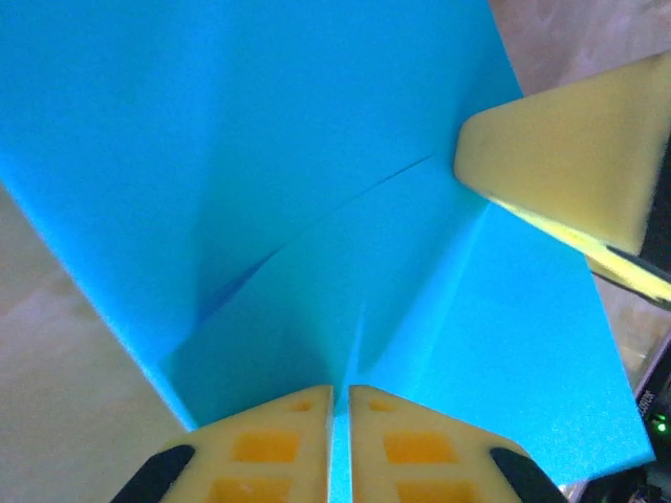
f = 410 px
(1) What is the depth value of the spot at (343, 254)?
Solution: 8.7 cm
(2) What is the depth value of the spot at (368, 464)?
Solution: 6.0 cm
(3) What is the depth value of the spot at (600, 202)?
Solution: 7.3 cm
